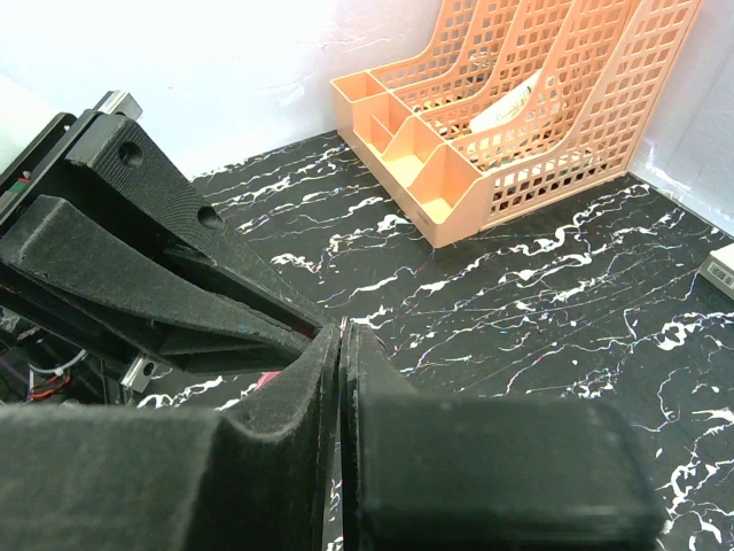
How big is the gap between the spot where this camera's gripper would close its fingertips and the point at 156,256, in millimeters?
71

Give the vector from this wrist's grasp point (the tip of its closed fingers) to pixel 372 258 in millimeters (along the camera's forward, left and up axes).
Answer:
(415, -13, 43)

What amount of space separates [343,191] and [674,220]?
17.37 inches

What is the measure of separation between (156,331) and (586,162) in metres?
0.580

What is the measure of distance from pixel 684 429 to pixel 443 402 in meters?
0.474

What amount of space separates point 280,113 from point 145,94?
0.202 meters

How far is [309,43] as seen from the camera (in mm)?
686

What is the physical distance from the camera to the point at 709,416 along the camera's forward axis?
405mm

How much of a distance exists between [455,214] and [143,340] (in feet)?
1.385

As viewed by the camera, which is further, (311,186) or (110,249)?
(311,186)

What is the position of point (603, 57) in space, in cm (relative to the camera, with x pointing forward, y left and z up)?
(58.4, -30.9, 29.0)

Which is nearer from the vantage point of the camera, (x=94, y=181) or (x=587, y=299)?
(x=94, y=181)

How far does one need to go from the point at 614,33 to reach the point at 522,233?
0.277 metres

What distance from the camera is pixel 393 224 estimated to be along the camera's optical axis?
0.603 metres

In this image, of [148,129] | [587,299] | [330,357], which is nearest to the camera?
[330,357]

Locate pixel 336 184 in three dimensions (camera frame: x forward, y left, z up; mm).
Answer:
(670, 46, 142)

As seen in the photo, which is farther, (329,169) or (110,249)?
(329,169)

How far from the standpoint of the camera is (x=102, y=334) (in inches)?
7.00

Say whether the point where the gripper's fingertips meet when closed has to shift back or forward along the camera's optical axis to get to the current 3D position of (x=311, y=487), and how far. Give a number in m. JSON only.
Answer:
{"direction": "back", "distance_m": 0.075}

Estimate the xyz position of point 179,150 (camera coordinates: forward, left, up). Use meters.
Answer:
(0.703, 0.295, 0.202)

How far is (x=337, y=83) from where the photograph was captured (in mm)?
699

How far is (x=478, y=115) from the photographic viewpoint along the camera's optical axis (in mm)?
655

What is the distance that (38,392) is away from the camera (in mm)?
459

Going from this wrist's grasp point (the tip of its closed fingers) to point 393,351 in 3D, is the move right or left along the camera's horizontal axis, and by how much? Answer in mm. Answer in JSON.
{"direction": "right", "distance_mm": 35}

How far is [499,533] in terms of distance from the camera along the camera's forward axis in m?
0.029

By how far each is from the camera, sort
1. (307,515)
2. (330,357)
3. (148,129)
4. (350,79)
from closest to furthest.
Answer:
(307,515), (330,357), (148,129), (350,79)

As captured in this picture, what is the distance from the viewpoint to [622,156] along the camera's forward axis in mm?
615
